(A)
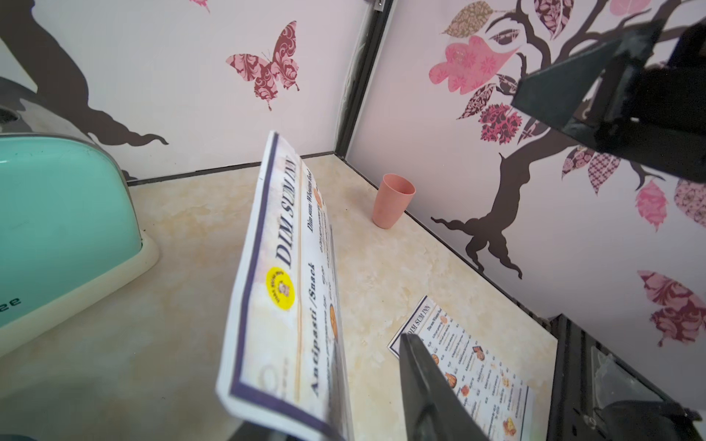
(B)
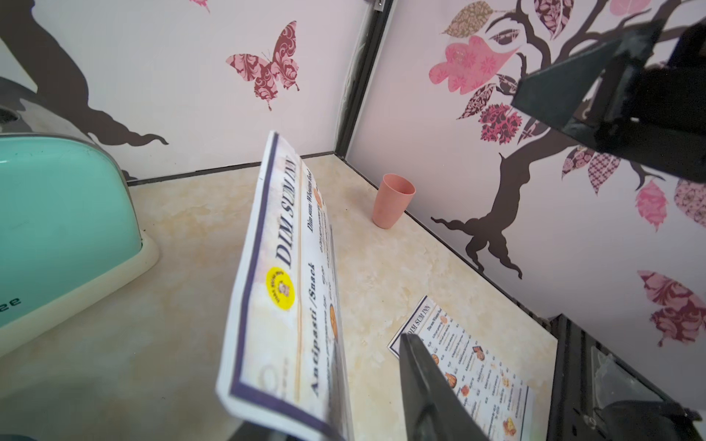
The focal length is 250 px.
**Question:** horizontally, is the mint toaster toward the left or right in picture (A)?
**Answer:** left

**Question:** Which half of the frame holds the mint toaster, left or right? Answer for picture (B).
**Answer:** left

